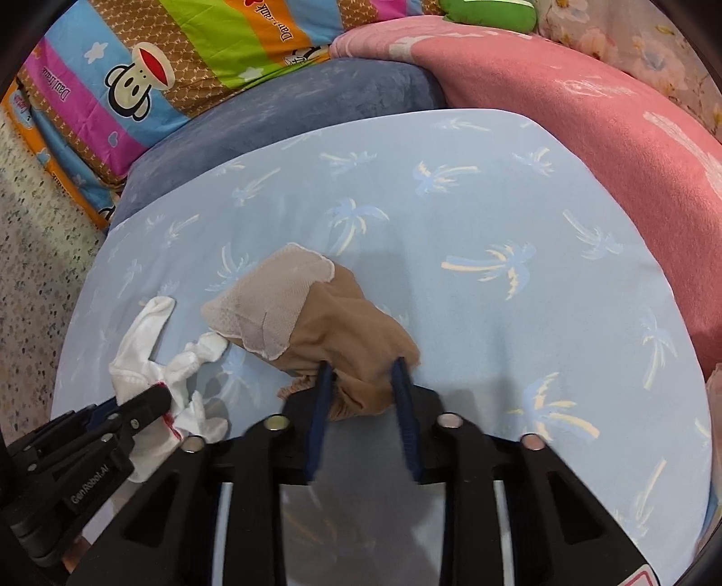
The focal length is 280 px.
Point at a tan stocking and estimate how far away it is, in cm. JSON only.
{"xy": [324, 315], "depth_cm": 11.6}
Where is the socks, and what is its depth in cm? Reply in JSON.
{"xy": [149, 334], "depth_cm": 16.5}
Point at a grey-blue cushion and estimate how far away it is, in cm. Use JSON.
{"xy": [293, 112], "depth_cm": 38.8}
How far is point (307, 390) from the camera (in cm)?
9.4
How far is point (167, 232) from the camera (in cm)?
24.1
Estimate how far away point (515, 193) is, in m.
0.168
